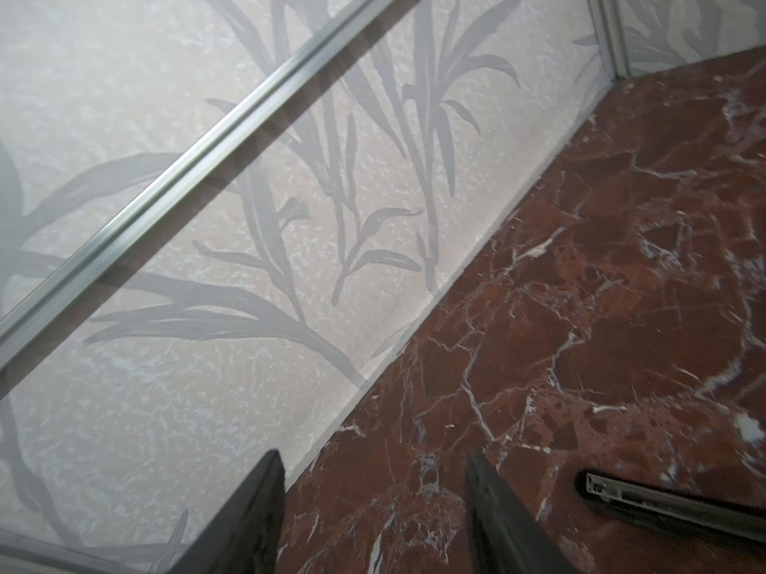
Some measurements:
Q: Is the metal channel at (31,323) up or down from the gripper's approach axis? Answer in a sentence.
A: For pointing at the metal channel at (31,323), the required vertical shift in the tool frame is down.
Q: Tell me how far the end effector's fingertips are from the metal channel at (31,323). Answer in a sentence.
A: Right now, the metal channel at (31,323) is 418 millimetres from the gripper tips.
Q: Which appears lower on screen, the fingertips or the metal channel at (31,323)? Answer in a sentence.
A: In the image, the fingertips appear lower than the metal channel at (31,323).
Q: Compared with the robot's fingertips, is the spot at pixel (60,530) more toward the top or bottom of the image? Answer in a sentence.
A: The spot at pixel (60,530) is nearer the bottom of the image than the robot's fingertips.
